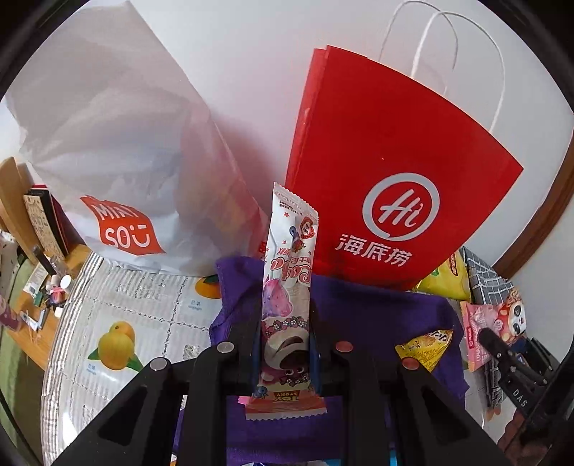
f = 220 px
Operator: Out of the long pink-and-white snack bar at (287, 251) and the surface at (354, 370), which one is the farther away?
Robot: I'd go with the long pink-and-white snack bar at (287, 251).
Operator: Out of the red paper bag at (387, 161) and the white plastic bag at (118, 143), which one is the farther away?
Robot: I'd go with the red paper bag.
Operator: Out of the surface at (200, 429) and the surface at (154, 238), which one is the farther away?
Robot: I'd go with the surface at (154, 238).
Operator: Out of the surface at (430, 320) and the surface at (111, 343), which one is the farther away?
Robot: I'd go with the surface at (430, 320).
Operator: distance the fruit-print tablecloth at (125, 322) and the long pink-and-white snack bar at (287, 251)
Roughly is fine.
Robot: Approximately 24 centimetres.
